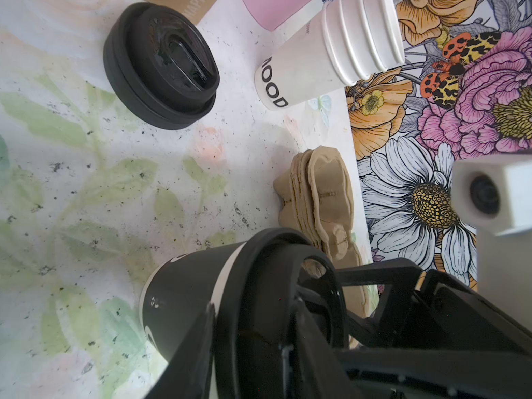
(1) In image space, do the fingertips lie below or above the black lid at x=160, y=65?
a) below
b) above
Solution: a
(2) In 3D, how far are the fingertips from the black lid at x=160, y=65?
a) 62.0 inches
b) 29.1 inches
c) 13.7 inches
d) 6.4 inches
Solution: d
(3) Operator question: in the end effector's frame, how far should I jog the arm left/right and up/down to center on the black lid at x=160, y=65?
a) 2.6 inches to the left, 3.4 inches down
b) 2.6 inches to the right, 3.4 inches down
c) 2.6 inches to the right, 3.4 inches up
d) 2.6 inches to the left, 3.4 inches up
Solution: d
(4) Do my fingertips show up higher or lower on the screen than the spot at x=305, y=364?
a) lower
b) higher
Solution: b
